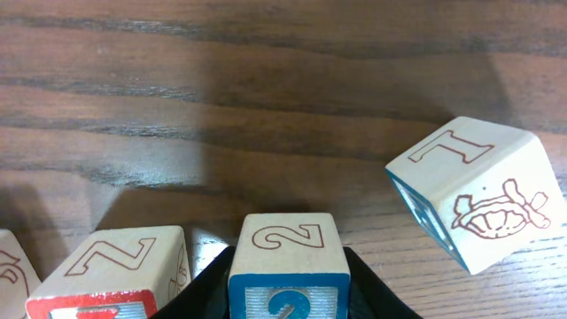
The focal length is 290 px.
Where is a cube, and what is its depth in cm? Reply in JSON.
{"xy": [122, 275], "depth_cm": 7.3}
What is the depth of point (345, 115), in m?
0.092
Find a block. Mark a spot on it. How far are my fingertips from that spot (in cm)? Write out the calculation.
Where the fingertips would meet: pixel (283, 261), depth: about 9.5 cm
Block: pixel (290, 274), depth: about 6.9 cm
Forward = object depth - fingertip depth = 6.9 - 9.5 = -2.6 cm
Right of the fingertips: about 0.2 cm
Down from the fingertips: about -0.6 cm
Distance = sqrt(forward^2 + right^2 + down^2) = sqrt((-2.6)^2 + 0.2^2 + (-0.6)^2) = 2.7 cm
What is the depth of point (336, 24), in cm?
8.3
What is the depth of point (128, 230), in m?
0.094
